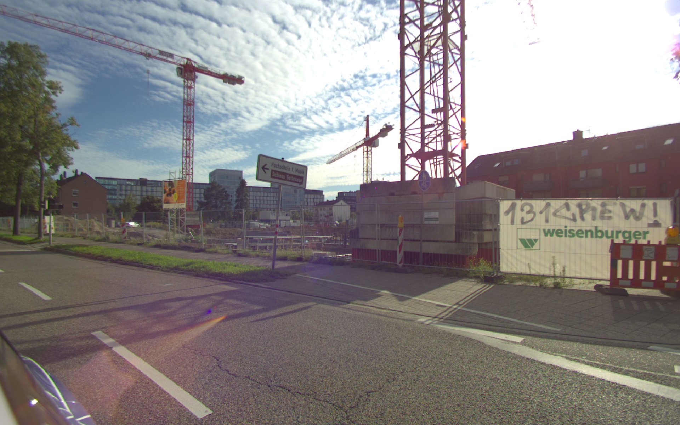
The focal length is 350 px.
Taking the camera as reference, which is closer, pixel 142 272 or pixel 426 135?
pixel 142 272

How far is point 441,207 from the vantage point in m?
11.7

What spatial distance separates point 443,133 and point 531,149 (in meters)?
52.4

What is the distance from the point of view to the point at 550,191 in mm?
50141

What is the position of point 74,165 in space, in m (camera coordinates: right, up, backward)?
(-24.34, 4.12, -32.99)

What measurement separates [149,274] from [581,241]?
11681mm

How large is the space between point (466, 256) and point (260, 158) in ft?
23.7

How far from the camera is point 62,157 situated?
31724 millimetres

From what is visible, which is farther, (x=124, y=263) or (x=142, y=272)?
(x=124, y=263)

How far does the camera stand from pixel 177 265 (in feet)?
38.8

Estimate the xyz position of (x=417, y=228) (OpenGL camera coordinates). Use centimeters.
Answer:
(286, -57, -1223)

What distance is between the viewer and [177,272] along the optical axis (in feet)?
36.0

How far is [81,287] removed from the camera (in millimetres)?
8169

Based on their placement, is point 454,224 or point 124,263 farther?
point 124,263

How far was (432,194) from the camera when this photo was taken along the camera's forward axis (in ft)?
38.9

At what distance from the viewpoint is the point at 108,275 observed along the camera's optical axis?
10.6m

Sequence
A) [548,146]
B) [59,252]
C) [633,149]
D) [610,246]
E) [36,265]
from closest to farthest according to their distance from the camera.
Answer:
[610,246]
[36,265]
[59,252]
[633,149]
[548,146]

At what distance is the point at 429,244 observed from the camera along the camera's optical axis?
1179 cm

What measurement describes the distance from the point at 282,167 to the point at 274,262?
13.8 ft

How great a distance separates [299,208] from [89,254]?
36.4 feet

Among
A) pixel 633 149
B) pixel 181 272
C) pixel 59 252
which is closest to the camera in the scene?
pixel 181 272

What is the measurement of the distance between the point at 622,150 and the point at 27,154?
61.5 meters

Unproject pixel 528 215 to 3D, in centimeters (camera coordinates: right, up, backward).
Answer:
(461, -10, -842)
